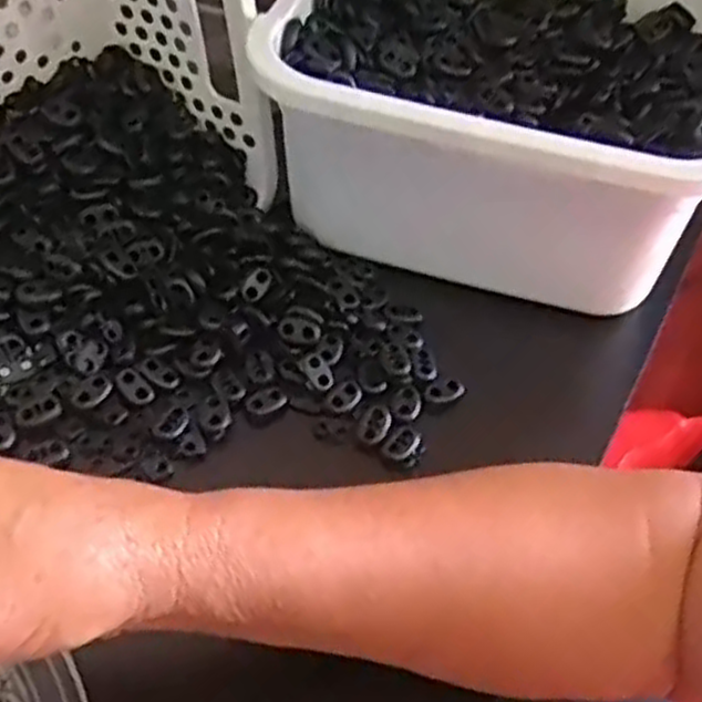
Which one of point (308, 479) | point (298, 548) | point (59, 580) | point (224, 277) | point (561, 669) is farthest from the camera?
point (224, 277)

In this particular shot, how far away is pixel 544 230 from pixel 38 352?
0.907 ft

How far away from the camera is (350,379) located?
1.459ft

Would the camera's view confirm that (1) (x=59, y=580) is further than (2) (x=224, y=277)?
No

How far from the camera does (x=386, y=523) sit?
1.005ft

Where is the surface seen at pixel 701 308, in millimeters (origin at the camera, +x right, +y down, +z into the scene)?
(450, -55, 1108)

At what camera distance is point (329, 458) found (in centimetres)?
42.7

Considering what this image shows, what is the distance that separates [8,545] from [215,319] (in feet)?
0.701

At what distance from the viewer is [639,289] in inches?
18.64

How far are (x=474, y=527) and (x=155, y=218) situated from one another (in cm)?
26.2

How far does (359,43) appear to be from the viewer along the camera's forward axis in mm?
469

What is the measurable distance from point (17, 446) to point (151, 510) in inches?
6.48

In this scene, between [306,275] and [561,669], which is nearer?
[561,669]

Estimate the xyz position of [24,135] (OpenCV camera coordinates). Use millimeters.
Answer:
(-174, -115, 478)

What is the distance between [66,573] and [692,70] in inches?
15.73

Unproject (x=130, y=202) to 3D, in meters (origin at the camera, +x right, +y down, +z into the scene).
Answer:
(-0.121, -0.081, 0.486)

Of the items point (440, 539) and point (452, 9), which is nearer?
point (440, 539)

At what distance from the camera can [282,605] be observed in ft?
0.946

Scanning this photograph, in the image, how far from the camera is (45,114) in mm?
485

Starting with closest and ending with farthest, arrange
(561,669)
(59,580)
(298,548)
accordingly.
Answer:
(59,580) → (298,548) → (561,669)

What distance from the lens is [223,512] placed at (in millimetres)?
290

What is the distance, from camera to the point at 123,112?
0.501 meters

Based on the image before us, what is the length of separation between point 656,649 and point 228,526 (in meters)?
0.167
